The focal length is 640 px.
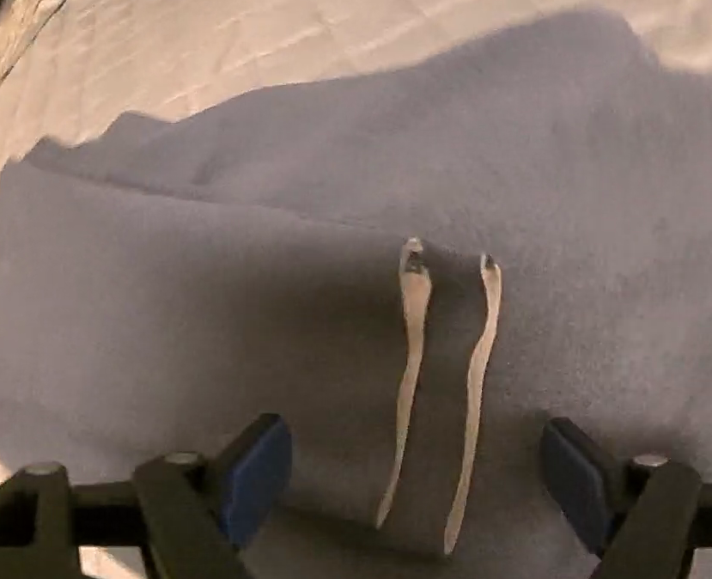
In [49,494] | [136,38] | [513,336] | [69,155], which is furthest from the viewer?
[136,38]

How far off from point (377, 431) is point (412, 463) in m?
0.016

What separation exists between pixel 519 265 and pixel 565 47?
0.304 feet

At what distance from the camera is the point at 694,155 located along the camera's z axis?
179 millimetres

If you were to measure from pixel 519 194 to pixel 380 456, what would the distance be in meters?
0.097

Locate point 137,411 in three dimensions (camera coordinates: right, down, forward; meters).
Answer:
(-0.080, 0.044, 0.221)

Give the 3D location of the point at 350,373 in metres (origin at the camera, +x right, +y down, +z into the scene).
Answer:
(-0.002, 0.026, 0.198)

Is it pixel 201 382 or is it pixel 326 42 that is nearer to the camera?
pixel 201 382

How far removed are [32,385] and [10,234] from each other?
0.092 metres

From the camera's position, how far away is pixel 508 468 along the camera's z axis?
0.160m

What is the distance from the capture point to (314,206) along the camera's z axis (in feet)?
0.782

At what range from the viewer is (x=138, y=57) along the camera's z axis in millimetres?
446

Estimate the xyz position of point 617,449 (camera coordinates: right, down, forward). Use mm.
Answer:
(69, 43, 156)

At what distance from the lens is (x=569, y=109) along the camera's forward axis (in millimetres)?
209

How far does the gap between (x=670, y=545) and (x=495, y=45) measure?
213 millimetres

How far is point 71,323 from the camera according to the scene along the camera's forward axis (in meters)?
0.258

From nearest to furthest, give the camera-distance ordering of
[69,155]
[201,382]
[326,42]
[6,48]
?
[201,382]
[69,155]
[326,42]
[6,48]

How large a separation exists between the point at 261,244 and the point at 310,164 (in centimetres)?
4.5

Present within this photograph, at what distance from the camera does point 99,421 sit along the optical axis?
22.9 centimetres

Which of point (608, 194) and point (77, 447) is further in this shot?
point (77, 447)

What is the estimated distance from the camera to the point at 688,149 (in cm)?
18.1

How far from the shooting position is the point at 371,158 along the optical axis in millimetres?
241

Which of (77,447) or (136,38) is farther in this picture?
(136,38)
